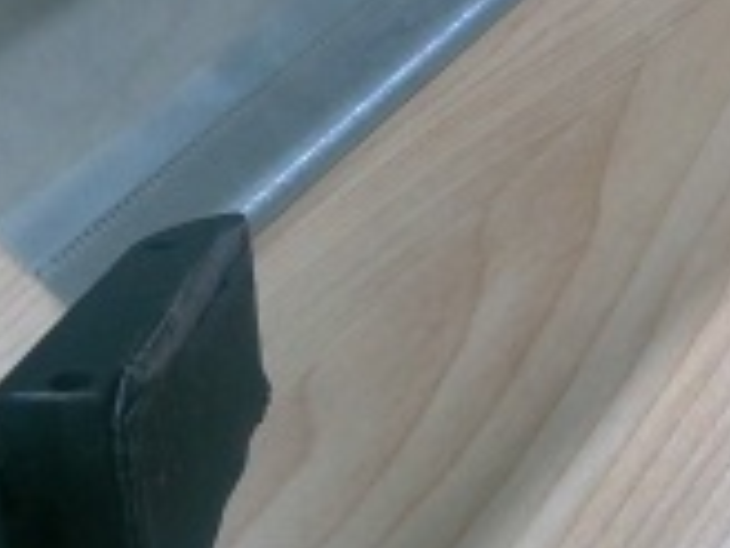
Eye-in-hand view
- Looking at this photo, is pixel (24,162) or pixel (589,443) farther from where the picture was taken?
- Pixel (24,162).
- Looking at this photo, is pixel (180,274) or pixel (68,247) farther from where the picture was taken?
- Pixel (68,247).
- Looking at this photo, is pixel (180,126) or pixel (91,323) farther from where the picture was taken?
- Pixel (180,126).
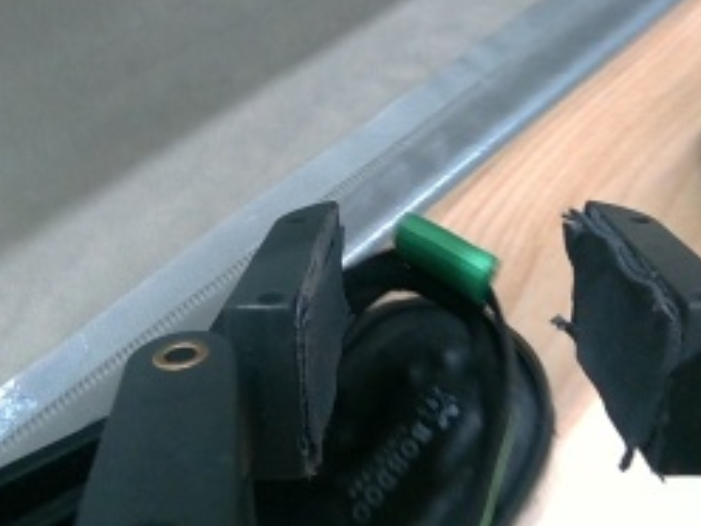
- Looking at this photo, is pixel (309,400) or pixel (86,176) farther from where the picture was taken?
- Pixel (86,176).
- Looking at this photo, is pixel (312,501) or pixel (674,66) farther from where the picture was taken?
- Pixel (674,66).
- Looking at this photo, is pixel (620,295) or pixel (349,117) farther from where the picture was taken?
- Pixel (349,117).
